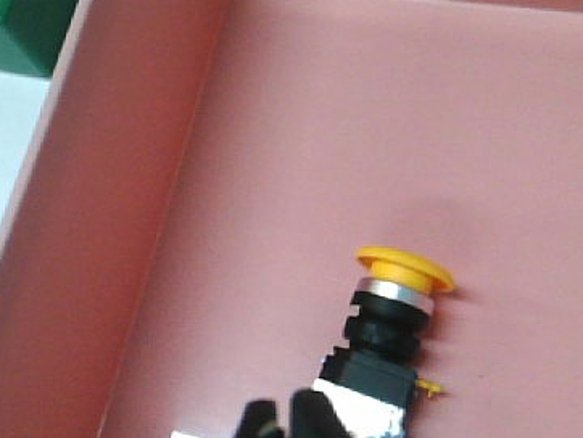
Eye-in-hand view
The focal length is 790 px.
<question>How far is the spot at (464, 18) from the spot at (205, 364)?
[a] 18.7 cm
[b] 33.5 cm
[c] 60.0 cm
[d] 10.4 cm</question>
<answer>a</answer>
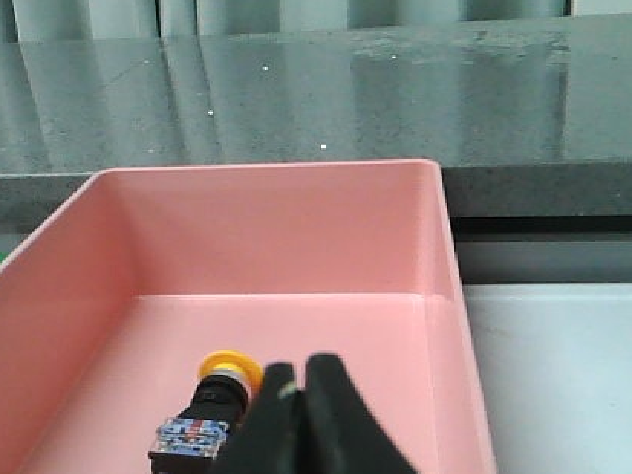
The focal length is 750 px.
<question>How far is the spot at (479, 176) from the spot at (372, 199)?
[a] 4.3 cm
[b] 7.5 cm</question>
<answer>b</answer>
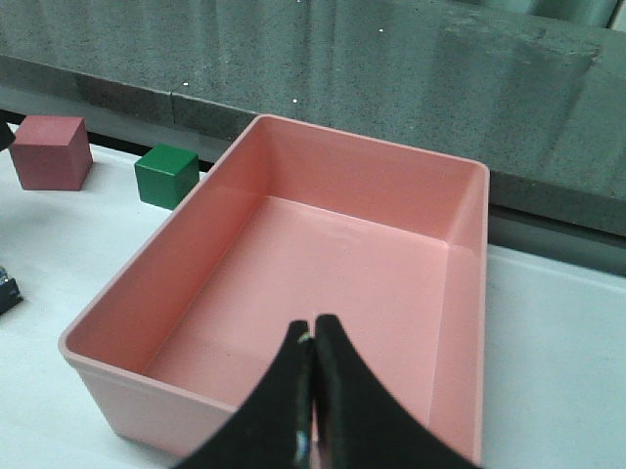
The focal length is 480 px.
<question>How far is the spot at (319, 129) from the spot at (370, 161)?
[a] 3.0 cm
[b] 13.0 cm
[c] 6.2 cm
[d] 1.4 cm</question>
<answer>c</answer>
